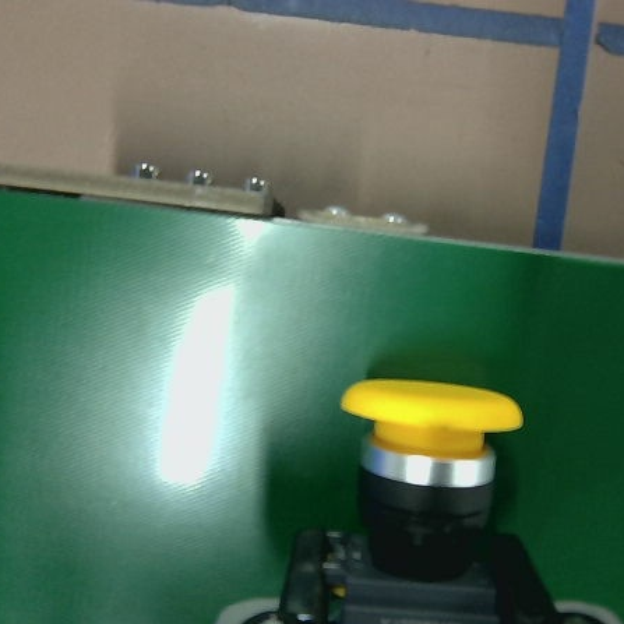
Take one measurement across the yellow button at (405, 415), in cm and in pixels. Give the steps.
Physical size ≈ 3.9 cm
Edges: (342, 408), (514, 428)
Apparent size = sqrt((514 - 342)^2 + (428 - 408)^2) = 173 px
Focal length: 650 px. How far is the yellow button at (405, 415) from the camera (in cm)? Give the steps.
Depth = focal length * physical size / apparent size = 650 * 3.9 / 173 = 14.7 cm
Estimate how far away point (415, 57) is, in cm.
22.5
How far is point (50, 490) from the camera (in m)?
0.170
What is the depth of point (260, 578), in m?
0.170
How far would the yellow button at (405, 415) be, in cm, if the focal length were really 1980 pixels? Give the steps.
Depth = focal length * physical size / apparent size = 1980 * 3.9 / 173 = 44.6 cm
